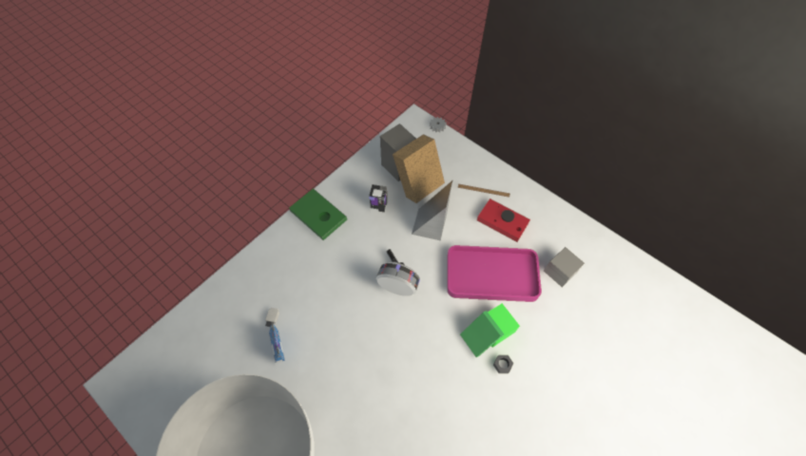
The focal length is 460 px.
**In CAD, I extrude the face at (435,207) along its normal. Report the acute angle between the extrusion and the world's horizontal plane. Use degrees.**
Approx. 25°

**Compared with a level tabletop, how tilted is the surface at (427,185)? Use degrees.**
Approx. 67°

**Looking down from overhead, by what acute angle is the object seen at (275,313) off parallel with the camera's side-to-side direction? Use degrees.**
Approx. 79°

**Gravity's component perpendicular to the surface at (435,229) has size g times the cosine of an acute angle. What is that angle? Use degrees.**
Approx. 90°

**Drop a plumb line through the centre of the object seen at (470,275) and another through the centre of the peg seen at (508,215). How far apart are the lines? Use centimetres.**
Approx. 14 cm

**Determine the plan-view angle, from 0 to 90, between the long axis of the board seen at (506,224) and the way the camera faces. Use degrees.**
Approx. 58°

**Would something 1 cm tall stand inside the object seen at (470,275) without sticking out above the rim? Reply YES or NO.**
YES

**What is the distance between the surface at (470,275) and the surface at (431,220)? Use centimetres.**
Approx. 14 cm

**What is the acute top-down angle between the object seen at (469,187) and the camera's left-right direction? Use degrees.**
Approx. 12°

